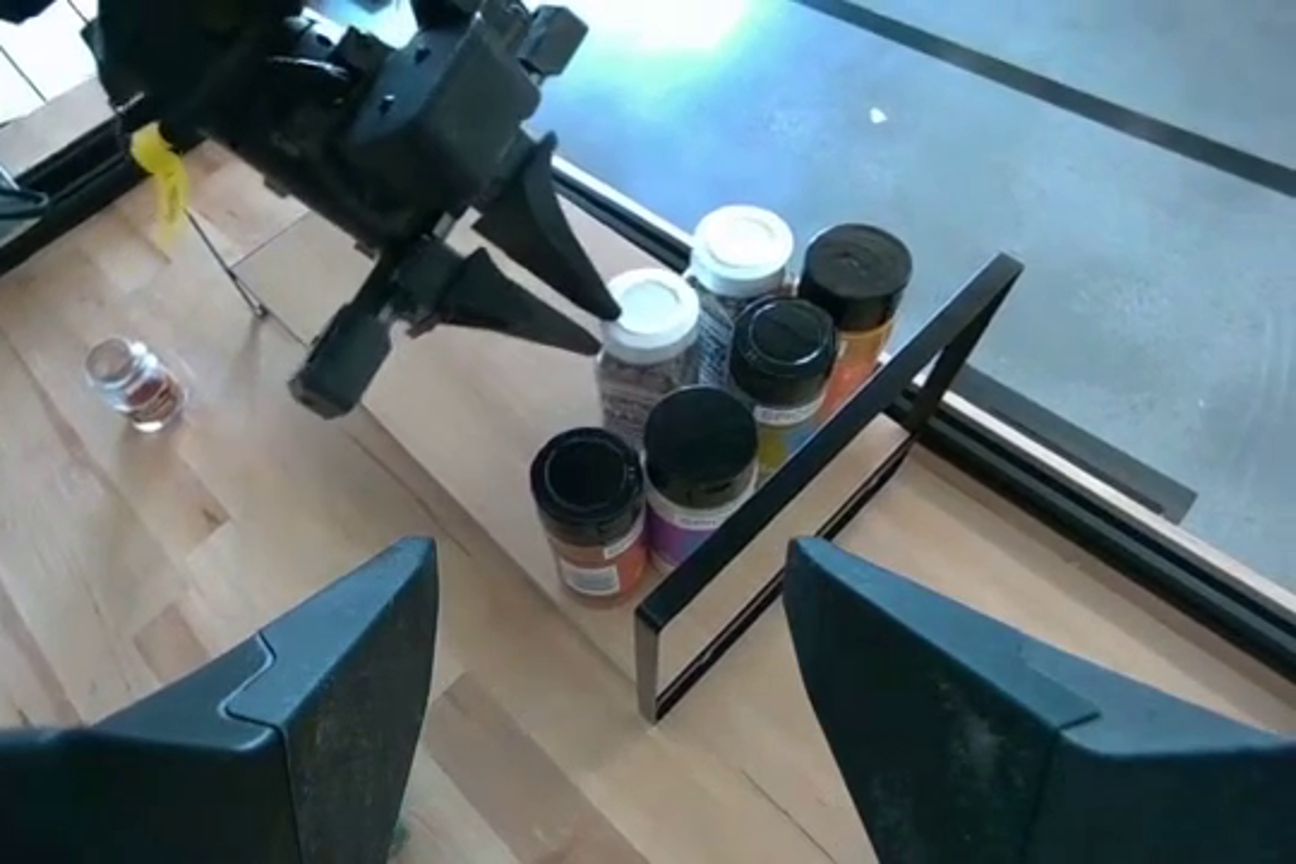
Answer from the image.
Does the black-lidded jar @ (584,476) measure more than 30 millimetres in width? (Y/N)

Y

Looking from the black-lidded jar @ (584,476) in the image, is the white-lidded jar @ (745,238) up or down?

up

